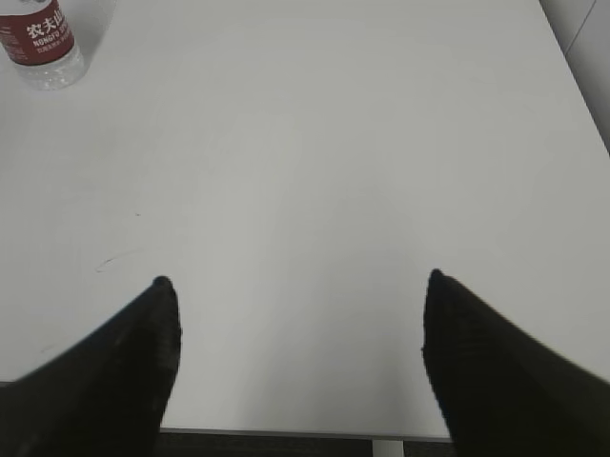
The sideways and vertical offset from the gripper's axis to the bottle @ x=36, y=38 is 24 cm to the left and 4 cm up.
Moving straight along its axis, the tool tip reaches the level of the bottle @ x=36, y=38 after 37 cm.
